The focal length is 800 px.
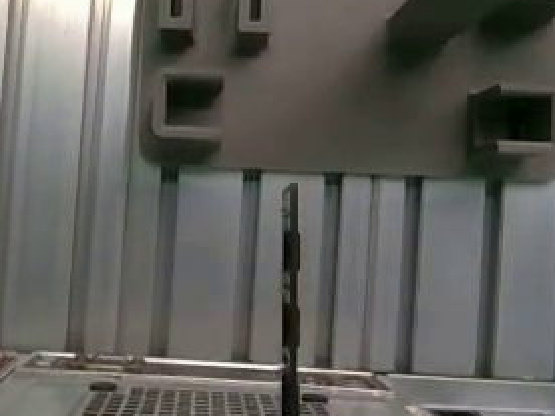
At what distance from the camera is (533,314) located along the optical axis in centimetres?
39.8

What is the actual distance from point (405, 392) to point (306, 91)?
0.149 metres

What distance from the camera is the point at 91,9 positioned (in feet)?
1.240

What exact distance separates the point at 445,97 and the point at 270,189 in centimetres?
9.6

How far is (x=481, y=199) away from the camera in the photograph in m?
0.396

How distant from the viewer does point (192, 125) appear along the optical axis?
0.367 metres

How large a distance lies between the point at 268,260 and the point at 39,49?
0.490ft

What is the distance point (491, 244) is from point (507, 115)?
65 millimetres

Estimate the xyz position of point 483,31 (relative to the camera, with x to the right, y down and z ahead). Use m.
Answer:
(0.100, -0.086, 0.391)

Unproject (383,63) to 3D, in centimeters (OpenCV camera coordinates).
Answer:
(5.0, -7.0, 38.6)

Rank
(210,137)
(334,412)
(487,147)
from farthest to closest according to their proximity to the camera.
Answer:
(487,147)
(210,137)
(334,412)

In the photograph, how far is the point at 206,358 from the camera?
38.0 centimetres

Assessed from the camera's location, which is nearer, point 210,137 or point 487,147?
point 210,137

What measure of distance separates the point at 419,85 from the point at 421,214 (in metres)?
0.062

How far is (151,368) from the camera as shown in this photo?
1.158 feet

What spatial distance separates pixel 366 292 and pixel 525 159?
0.330 feet

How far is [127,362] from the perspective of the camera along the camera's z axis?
0.352 m

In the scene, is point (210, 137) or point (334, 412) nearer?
point (334, 412)

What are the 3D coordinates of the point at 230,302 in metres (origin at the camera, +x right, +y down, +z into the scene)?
(-0.023, 0.045, 0.383)

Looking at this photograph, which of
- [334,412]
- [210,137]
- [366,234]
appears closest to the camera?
[334,412]

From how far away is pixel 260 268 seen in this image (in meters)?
0.385

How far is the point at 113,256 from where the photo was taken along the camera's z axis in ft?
1.239
